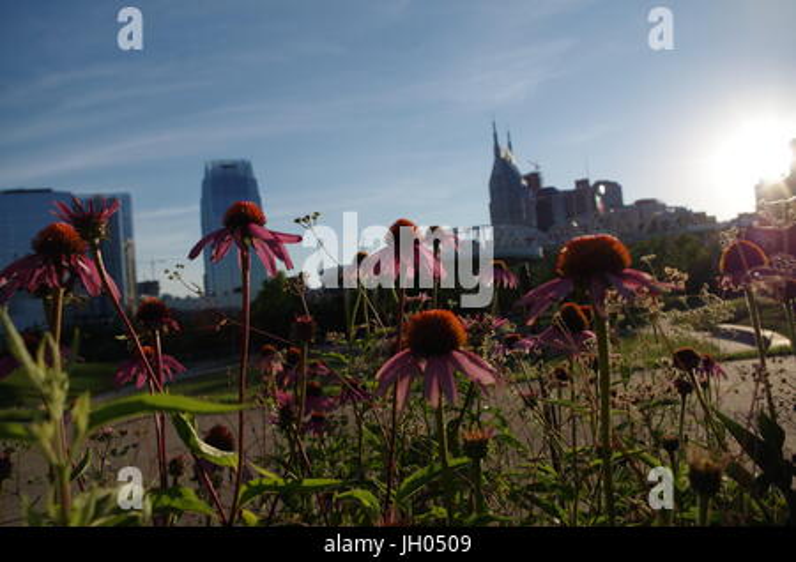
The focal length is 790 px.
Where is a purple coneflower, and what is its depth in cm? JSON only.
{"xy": [591, 274], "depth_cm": 45.1}
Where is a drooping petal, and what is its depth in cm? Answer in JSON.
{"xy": [545, 297], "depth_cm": 45.8}
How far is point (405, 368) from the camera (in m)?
0.46
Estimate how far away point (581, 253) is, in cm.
46.0
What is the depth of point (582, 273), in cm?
45.2
